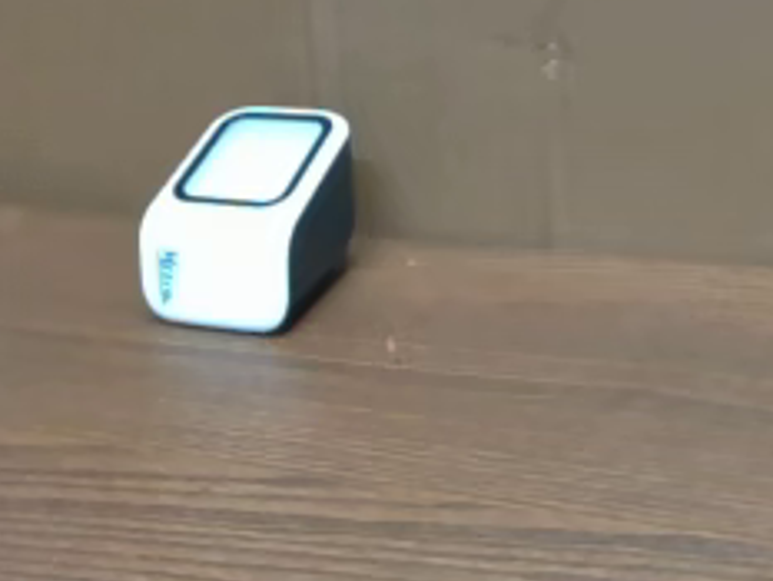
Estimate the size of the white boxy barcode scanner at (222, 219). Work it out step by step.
Real size ≈ 11.5 cm
Edge pixels: (144, 219), (353, 219)
Apparent size = 353 - 144 = 209 px
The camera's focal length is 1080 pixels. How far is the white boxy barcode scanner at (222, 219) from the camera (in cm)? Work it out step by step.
Depth = focal length · real size / apparent size = 1080 · 11.5 / 209 = 59.4 cm
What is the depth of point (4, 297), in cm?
63.8
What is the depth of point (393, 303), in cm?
60.2
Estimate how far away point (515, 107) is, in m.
0.637
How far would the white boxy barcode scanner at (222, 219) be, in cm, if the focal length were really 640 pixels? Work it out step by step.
Depth = focal length · real size / apparent size = 640 · 11.5 / 209 = 35.2 cm
